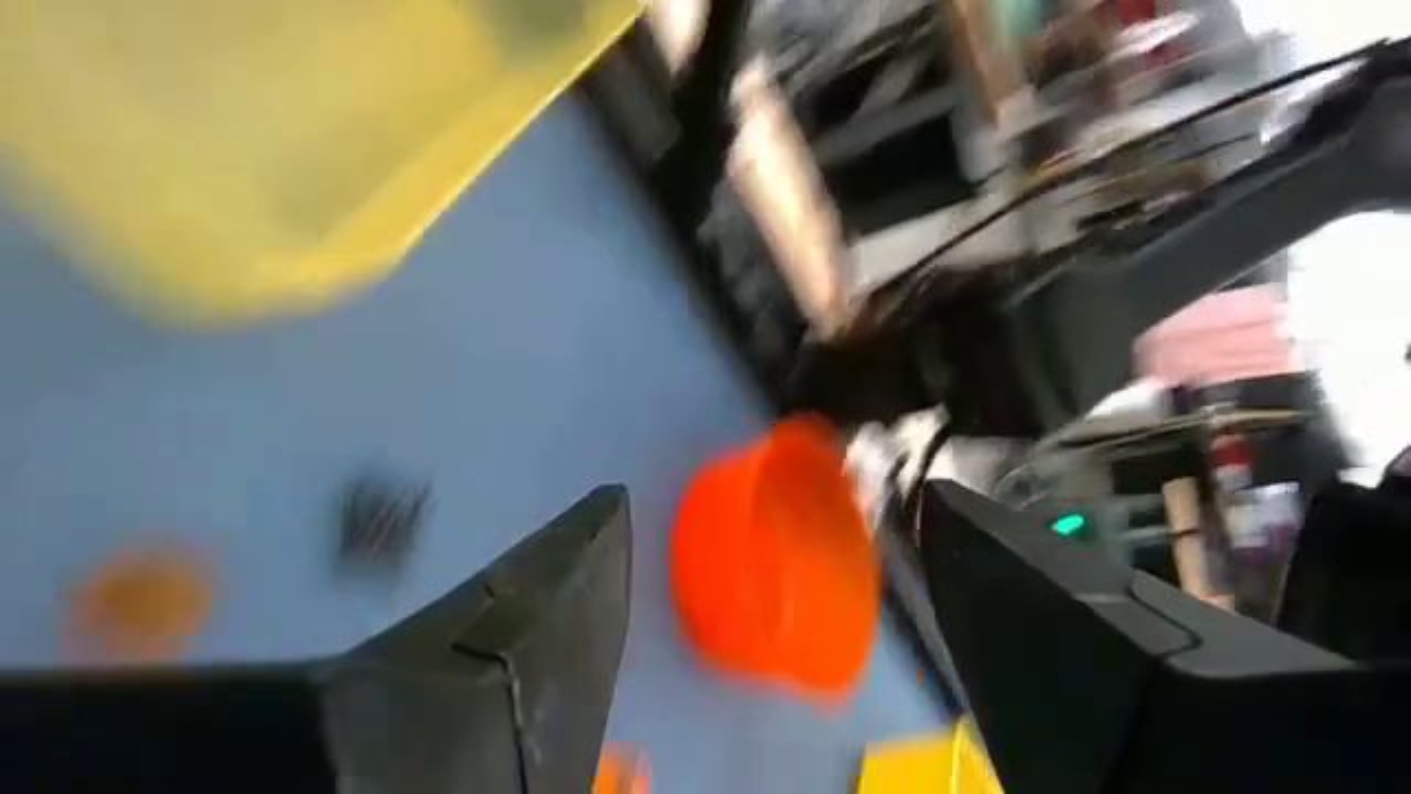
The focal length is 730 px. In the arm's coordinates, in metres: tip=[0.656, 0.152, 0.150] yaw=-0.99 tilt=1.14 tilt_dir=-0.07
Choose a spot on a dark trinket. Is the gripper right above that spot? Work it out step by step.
Dark trinket: at (384, 514)
Where the gripper would land: (307, 605)
Error right in the picture: about 0.012 m
Error up in the picture: about 0.026 m
Picture right, in the arm's axes = (cos(yaw), sin(yaw)) = (cos(-0.99), sin(-0.99)) = (0.549, -0.836)
Picture up, in the arm's axes = (-sin(yaw), cos(yaw)) = (0.836, 0.549)
Move = error right * picture right + error up * picture up = 0.012 * (0.549, -0.836) + 0.026 * (0.836, 0.549) = (0.028, 0.004) m
Target = tip + move = (0.656, 0.152) + (0.028, 0.004) = (0.684, 0.156) m
Distance to move = sqrt(0.028^2 + 0.004^2) = 0.028 m
Lined up (within 0.02 m)? 0.028 >= 0.02, so no
